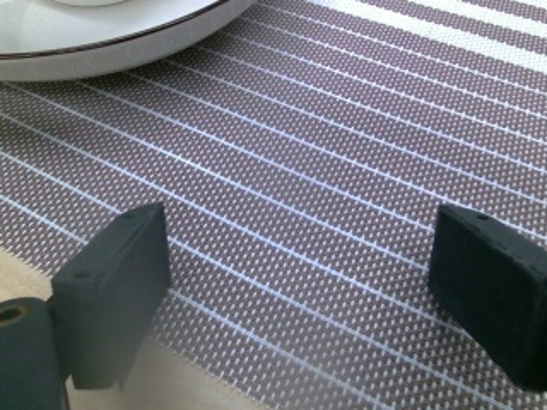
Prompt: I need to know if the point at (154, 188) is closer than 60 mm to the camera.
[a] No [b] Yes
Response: a

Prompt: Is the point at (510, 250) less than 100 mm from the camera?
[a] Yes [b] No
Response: a

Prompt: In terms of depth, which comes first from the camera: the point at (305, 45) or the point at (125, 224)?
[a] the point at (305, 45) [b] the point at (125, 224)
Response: b

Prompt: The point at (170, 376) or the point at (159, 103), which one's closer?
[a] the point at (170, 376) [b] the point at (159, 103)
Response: a

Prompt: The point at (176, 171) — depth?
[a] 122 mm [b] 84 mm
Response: a

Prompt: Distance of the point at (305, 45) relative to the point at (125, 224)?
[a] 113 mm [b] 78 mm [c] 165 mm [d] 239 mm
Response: a

